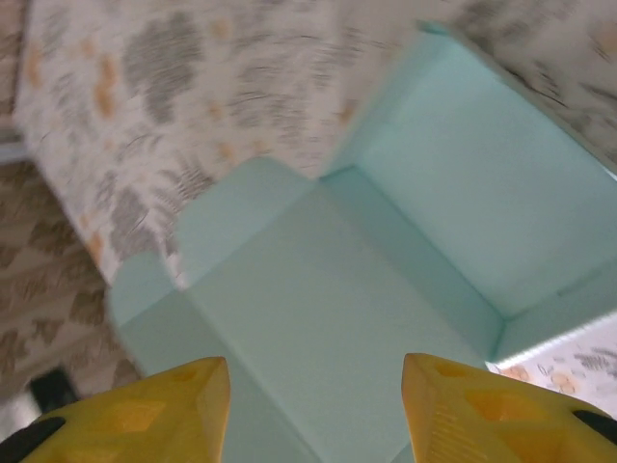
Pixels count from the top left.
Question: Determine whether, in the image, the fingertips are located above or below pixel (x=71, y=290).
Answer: below

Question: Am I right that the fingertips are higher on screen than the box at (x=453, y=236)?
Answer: no

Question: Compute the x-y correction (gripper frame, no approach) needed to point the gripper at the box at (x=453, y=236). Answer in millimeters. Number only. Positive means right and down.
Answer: [89, 31]

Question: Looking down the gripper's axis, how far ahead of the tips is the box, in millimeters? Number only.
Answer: 142

